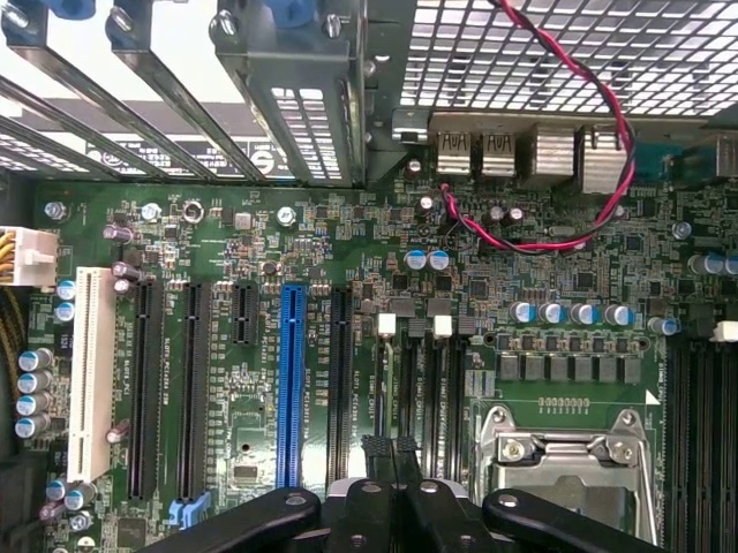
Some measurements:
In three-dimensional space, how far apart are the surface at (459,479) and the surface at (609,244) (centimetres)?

roughly 12.1 cm

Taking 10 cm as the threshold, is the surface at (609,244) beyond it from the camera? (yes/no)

yes

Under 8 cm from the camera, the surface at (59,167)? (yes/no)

no

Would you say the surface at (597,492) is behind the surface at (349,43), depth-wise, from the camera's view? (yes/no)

yes

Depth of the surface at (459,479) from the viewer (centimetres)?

roughly 19.3 cm

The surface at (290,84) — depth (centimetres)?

roughly 10.0 cm

